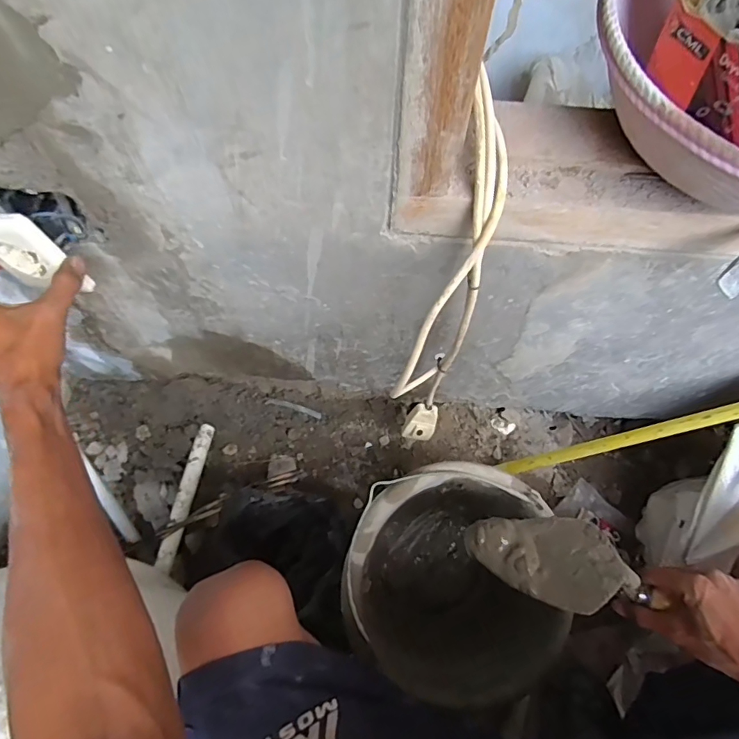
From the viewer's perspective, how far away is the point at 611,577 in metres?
0.438

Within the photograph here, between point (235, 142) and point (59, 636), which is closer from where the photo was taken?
point (59, 636)

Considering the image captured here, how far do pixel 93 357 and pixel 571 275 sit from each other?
0.614m

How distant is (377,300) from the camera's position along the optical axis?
1.576 ft

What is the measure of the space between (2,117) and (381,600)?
0.626 m

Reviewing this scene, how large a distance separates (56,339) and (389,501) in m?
0.356

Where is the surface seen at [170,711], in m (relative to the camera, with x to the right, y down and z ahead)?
(-0.112, 0.191, 0.272)

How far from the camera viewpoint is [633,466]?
2.591 feet

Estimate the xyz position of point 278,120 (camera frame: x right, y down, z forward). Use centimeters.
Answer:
(-5.7, -15.6, 30.9)

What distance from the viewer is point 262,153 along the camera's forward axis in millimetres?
333

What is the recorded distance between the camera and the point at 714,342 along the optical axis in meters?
0.517

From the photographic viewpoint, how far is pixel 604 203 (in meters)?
0.357

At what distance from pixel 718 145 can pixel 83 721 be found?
17.67 inches

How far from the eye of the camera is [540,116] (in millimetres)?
376

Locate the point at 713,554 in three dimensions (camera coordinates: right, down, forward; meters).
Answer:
(0.425, 0.229, 0.591)

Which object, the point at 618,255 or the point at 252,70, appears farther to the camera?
the point at 618,255

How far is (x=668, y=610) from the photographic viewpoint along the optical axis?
1.410 feet

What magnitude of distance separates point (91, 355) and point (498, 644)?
68.8cm

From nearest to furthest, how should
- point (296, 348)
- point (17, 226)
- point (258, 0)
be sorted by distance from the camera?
point (258, 0), point (17, 226), point (296, 348)

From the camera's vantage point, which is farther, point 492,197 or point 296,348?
point 296,348

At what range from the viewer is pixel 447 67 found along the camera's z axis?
26.9 cm

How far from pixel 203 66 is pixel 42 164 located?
0.163 metres

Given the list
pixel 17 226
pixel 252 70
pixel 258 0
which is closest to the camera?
pixel 258 0
